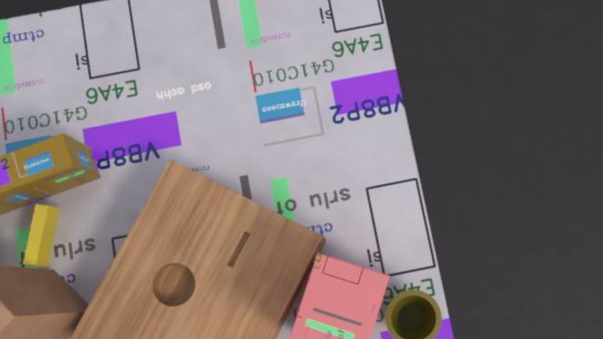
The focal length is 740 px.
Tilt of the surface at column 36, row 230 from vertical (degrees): 90
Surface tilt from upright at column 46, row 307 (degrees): 0
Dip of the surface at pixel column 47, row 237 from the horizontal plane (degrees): 90
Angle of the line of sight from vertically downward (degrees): 11
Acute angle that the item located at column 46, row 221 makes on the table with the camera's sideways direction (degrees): 82
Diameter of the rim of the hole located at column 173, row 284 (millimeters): 38
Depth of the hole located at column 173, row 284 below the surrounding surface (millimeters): 20
